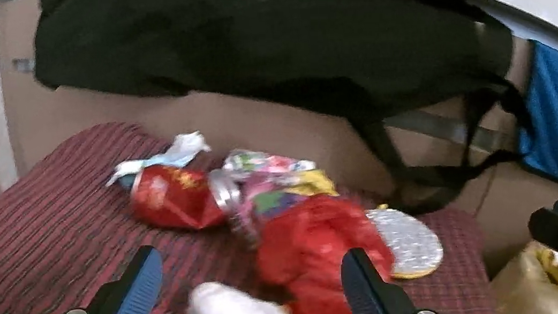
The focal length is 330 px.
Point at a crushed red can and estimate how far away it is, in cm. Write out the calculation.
Location: (167, 197)
Edges: (130, 193), (215, 200)
Size in pixels = √((215 - 130)² + (200 - 193)²) = 85 px
True size ≈ 8.6 cm
Depth = focal length · true size / size in pixels = 330 · 8.6 / 85 = 33.4 cm
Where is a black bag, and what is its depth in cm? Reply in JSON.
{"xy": [360, 44], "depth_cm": 33.3}
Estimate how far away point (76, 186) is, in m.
0.376
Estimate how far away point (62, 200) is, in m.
0.349
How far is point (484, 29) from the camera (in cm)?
29.1
